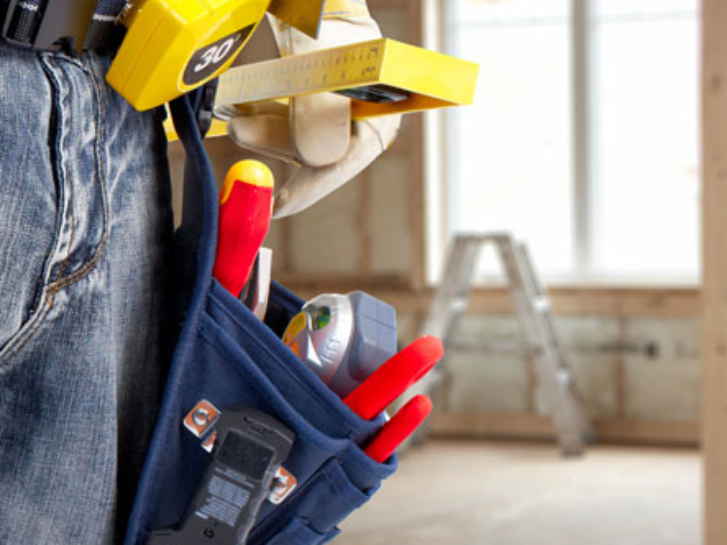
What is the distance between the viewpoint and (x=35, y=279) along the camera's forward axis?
810mm

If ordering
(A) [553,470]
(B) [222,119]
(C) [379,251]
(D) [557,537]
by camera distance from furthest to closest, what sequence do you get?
(C) [379,251] → (A) [553,470] → (D) [557,537] → (B) [222,119]

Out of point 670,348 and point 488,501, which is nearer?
point 488,501

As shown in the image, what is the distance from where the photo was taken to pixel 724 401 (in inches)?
157

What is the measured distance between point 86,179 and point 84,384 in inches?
4.6

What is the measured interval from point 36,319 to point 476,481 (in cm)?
600

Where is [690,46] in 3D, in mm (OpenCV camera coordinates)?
(1723, -1191, 7894)

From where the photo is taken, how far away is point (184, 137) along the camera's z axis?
95 centimetres

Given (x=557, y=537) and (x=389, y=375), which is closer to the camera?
(x=389, y=375)

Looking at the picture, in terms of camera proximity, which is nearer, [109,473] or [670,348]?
[109,473]

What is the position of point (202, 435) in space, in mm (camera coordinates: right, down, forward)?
(-97, 99, 904)

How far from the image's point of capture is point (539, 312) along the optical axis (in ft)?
24.5

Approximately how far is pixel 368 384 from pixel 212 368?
105 millimetres

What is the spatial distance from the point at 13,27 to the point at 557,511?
17.6 feet

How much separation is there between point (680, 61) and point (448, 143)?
1.33m

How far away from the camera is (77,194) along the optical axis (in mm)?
832

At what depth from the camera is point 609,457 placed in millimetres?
7328

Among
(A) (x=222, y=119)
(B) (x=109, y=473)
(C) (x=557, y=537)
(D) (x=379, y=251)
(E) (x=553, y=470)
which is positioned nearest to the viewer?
(B) (x=109, y=473)

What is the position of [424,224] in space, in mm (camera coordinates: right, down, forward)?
(327, -261, 8065)

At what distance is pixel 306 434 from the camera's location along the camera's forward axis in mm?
919

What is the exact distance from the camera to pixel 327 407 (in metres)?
0.93

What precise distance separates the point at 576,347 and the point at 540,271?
1.89 feet

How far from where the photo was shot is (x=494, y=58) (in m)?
8.25
